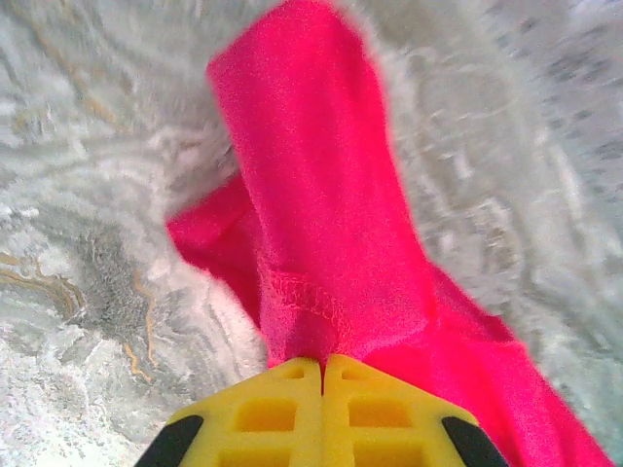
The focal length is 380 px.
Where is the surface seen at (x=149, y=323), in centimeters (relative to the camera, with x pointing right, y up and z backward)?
(-10.3, -5.5, -23.4)

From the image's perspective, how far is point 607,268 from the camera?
461 mm

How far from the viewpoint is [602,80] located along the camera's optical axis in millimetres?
343

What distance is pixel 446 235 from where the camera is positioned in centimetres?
33.7

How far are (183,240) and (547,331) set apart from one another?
39.6cm

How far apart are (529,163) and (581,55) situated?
0.330 feet

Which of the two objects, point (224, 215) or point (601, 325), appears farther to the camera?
point (601, 325)

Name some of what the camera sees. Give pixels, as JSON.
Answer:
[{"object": "t-shirt", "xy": [321, 224]}]

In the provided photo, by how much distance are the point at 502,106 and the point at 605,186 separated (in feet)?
0.655

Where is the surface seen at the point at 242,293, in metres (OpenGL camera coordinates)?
(-0.049, -0.039, -0.253)

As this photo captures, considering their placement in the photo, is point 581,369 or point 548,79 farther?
point 581,369

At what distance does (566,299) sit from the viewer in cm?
42.7

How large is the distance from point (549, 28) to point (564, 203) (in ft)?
0.589

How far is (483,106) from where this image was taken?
344 mm

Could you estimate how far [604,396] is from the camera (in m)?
0.482

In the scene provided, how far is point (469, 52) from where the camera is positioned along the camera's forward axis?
0.331 m

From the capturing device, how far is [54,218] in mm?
207

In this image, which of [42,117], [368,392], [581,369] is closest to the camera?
[368,392]
